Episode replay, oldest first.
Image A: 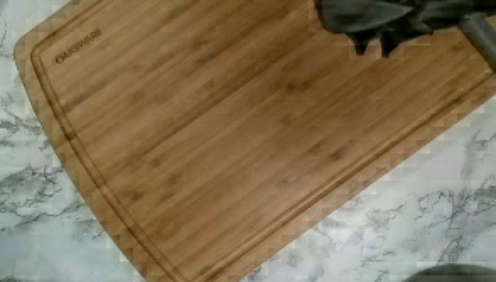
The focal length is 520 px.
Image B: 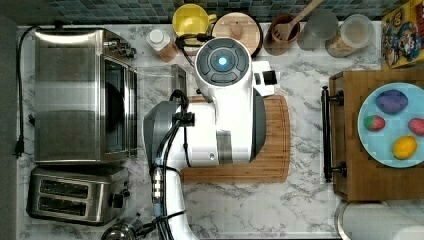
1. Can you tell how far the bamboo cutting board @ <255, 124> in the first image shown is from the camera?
About 45.5 cm.
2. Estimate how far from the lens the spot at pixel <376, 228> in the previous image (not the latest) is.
About 44.8 cm.
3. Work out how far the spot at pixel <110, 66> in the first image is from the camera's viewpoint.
About 48.1 cm.
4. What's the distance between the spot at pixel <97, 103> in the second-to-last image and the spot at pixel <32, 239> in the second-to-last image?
About 13.3 cm.
